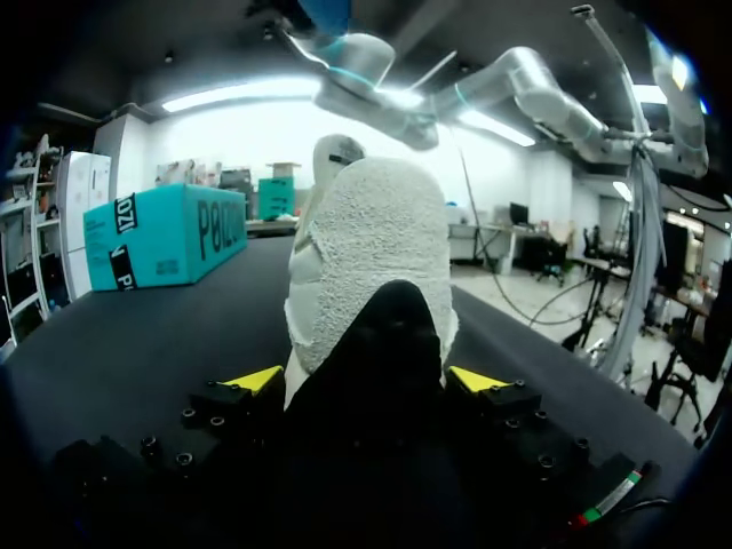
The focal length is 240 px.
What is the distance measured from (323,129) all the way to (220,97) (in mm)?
1533

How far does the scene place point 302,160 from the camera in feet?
9.10

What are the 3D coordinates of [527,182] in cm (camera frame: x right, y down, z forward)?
(317.4, -193.8, 371.1)

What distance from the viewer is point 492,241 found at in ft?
11.75

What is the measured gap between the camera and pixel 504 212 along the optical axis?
11.916ft

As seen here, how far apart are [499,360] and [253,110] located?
11.864ft

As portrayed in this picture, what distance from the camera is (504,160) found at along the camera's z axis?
3482 mm

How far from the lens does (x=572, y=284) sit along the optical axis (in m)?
2.91

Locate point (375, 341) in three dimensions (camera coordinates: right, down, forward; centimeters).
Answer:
(0.3, 2.0, 7.8)

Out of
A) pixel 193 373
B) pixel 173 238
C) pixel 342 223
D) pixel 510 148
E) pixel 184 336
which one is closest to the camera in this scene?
pixel 342 223

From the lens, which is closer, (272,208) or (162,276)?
(162,276)

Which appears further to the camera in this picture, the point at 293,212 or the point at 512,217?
the point at 512,217

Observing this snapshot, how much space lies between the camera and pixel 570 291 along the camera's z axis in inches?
103.38

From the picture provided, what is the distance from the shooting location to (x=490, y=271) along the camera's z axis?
3.46 meters

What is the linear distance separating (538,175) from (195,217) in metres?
5.30

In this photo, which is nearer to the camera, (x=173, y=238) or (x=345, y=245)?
(x=345, y=245)

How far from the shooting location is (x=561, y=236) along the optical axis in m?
2.87

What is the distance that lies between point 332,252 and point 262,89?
336.4cm

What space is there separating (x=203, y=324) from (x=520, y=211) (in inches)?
185.19

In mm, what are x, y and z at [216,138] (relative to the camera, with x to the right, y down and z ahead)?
(-2016, -1902, 2366)

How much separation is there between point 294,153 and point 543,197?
4.42 m

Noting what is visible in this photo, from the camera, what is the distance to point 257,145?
256.4cm

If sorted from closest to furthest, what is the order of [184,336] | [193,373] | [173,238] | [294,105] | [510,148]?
[193,373] → [184,336] → [173,238] → [294,105] → [510,148]
